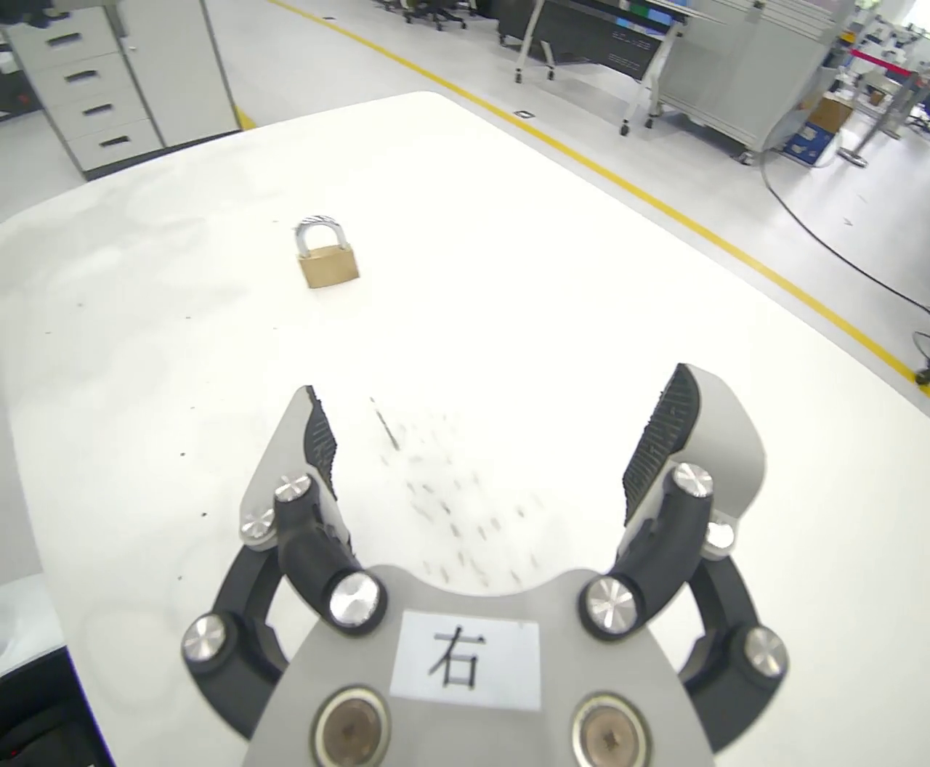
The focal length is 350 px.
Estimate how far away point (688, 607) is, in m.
0.190
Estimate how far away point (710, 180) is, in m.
2.062
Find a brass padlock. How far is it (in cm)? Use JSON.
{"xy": [330, 264], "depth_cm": 29.9}
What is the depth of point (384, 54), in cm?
277.3
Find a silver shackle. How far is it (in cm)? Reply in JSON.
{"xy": [308, 222], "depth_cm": 27.0}
